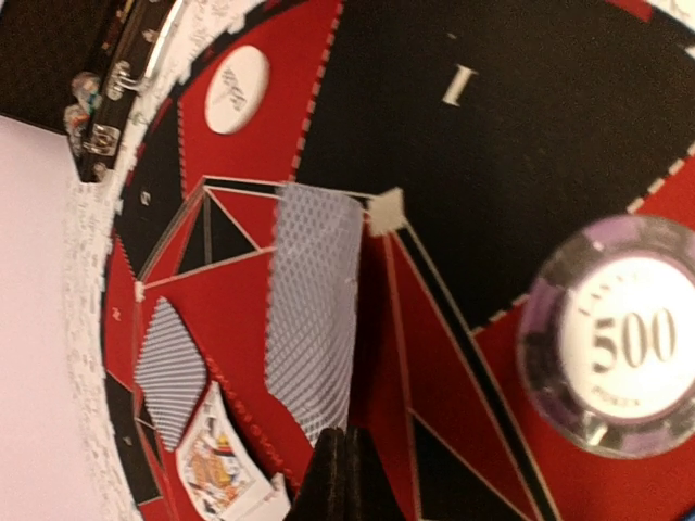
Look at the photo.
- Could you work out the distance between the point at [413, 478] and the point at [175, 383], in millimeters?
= 150
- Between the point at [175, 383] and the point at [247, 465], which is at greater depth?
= point at [175, 383]
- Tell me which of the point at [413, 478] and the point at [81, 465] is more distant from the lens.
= point at [81, 465]
